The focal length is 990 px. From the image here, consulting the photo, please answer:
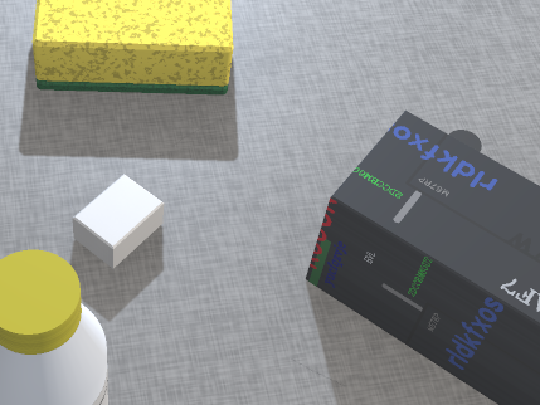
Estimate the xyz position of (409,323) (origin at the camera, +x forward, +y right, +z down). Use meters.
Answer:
(0.434, 0.060, 0.053)

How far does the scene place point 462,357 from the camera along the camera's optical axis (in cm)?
42.8

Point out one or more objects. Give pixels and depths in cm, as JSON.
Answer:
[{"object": "sponge", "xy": [132, 27], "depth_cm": 49.5}, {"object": "block", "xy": [117, 220], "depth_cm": 44.4}, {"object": "box", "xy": [475, 267], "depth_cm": 39.6}, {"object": "bottle", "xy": [42, 370], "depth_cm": 30.2}]

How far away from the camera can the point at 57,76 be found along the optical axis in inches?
19.68

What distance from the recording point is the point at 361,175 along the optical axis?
41.7 cm

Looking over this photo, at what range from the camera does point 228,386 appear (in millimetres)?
423

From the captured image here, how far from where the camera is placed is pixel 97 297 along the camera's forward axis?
17.33 inches

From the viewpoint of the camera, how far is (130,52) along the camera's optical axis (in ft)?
1.608

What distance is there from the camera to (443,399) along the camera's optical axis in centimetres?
43.4

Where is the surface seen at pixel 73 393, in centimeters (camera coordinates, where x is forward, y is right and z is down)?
(31.3, -6.3, 6.2)

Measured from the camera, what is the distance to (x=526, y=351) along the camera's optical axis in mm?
400
